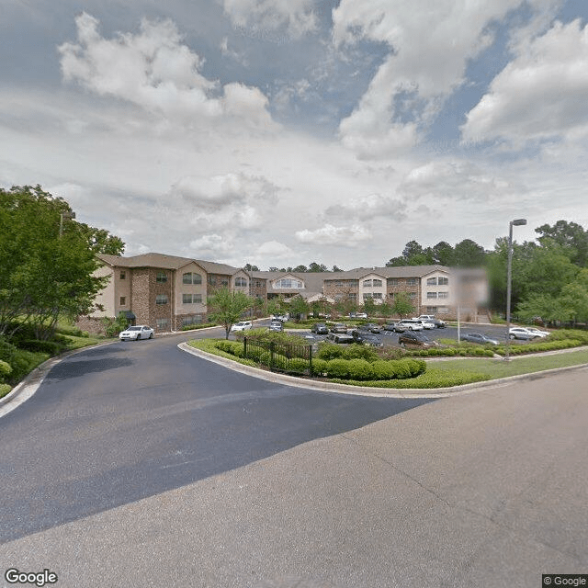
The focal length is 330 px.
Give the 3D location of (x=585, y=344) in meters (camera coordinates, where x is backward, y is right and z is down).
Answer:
(-28.66, 25.37, 4.36)

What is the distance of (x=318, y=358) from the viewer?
44.0ft

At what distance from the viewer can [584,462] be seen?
240 inches

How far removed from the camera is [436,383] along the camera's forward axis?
37.3 ft

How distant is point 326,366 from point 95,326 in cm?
3599

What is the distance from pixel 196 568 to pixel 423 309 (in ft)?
203

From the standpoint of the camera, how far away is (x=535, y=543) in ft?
13.1

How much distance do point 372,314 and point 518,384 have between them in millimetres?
45084

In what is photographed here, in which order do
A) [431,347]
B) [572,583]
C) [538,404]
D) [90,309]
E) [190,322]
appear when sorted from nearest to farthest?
[572,583]
[538,404]
[431,347]
[90,309]
[190,322]

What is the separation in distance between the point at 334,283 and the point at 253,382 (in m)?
57.7

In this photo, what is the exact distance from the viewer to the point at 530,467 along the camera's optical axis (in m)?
5.92

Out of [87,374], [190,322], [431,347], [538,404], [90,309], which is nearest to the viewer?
[538,404]

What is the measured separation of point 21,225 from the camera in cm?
1445

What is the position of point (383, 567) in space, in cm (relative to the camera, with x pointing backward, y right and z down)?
(-362, 98, 300)

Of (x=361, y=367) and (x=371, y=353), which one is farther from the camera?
(x=371, y=353)

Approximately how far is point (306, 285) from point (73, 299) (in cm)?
5880

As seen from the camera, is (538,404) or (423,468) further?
(538,404)

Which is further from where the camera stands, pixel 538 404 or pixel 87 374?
pixel 87 374

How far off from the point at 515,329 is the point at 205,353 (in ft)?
108

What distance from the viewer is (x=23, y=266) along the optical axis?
14.4 metres

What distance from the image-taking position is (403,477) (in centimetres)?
553

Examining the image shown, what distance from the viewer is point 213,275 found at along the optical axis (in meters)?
51.5

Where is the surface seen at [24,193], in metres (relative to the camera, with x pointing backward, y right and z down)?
(-30.11, -24.65, -9.19)
